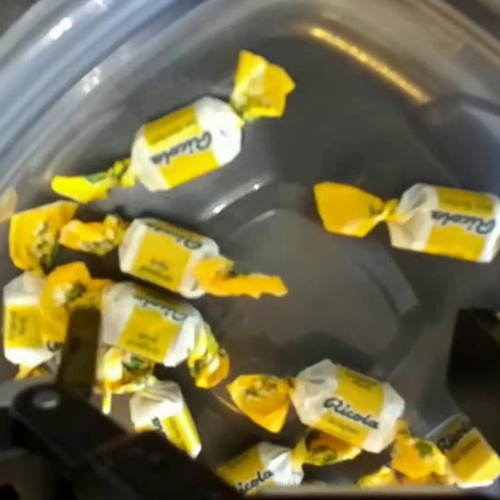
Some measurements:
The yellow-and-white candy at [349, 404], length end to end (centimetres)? 2.6 centimeters
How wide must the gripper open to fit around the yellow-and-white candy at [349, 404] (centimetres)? 1.7 centimeters
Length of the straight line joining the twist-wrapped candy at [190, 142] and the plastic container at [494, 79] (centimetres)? 7.0 centimeters
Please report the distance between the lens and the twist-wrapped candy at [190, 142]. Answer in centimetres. 15.6 centimeters
